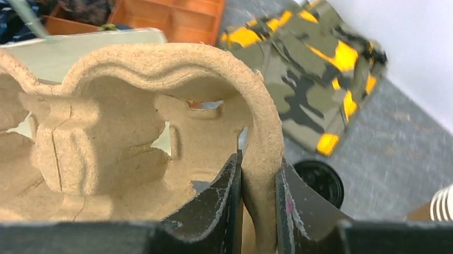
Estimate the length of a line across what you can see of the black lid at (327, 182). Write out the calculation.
Real size: about 7.7 cm
Edges: (301, 160), (343, 196)
Size in the image = sqrt((343 - 301)^2 + (196 - 160)^2) = 55 px
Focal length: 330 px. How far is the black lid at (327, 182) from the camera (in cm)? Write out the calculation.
Depth = focal length * real size / size in the image = 330 * 7.7 / 55 = 46.2 cm
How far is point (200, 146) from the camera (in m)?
0.17
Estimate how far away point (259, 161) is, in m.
0.12
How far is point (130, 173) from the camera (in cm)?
16.5
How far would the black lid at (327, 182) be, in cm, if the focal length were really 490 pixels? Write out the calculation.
Depth = focal length * real size / size in the image = 490 * 7.7 / 55 = 68.6 cm
